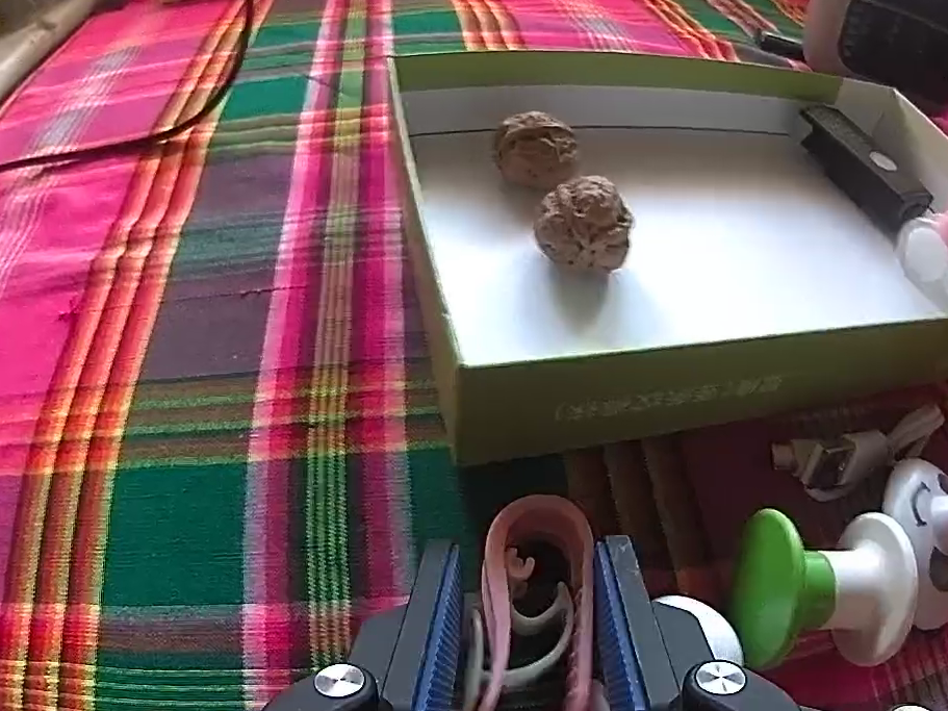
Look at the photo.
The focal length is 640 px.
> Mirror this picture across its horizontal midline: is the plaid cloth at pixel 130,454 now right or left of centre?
left
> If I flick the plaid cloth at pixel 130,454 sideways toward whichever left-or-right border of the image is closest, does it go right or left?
left
